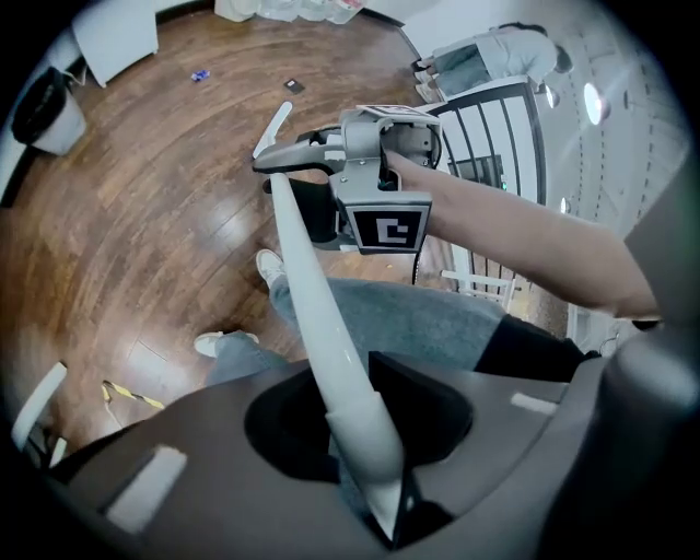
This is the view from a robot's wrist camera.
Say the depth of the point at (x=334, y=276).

Around 0.875 m.

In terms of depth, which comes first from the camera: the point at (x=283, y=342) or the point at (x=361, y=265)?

Looks like the point at (x=283, y=342).

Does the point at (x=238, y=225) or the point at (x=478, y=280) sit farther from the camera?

The point at (x=478, y=280), by depth.

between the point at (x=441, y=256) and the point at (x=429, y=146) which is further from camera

I'd go with the point at (x=441, y=256).

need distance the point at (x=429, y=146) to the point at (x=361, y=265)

0.834 m

